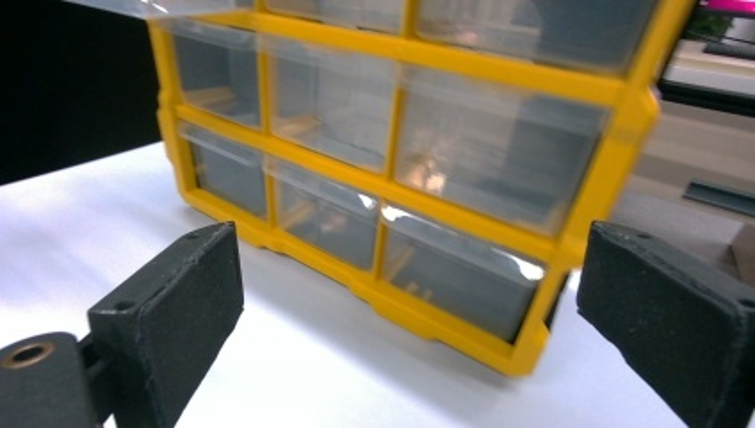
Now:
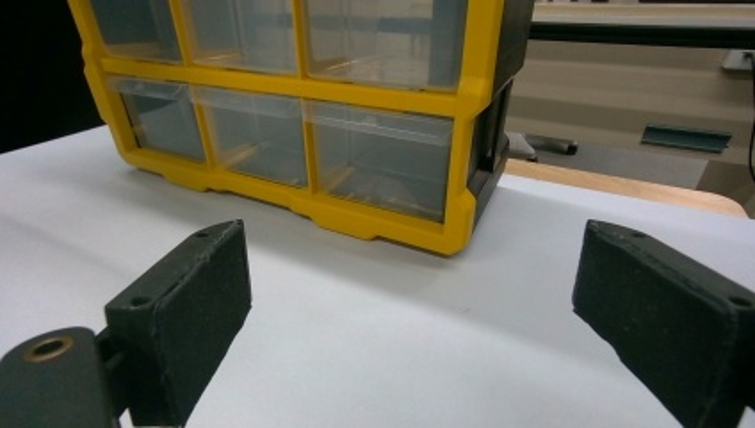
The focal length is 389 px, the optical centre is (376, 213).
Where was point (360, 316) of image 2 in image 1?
out of view
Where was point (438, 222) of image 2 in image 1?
[507, 342]
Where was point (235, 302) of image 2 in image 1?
on the gripper
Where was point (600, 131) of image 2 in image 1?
[644, 178]
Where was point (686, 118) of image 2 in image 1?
[740, 179]
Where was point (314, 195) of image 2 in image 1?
[376, 282]
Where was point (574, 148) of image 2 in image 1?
hidden
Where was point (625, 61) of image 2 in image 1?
[683, 112]
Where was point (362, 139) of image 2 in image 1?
[438, 248]
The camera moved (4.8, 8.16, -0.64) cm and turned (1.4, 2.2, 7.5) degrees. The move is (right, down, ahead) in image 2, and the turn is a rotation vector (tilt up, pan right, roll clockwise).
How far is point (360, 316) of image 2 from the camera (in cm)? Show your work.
Match in image 1: out of view, so can't triangulate
Depth by eye ≈ 24.2 cm
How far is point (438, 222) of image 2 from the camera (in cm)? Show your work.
Match in image 1: (507, 342)
Lens distortion: small
Corrected for the turn = (507, 342) rotated by (-1.4, -2.2, -7.5) degrees = (508, 334)
Disparity in y = 334 - 222 = 112 px
Pixels from centre = 334 - 213 = 121 px
Depth = (focal length · move down - pixels from centre · move ahead) / disparity = (389 · 8.16 - 121 · (-0.64)) / 112 = (3174.24 - (-77.44)) / 112 = 3251.68 / 112 = 29.0 cm
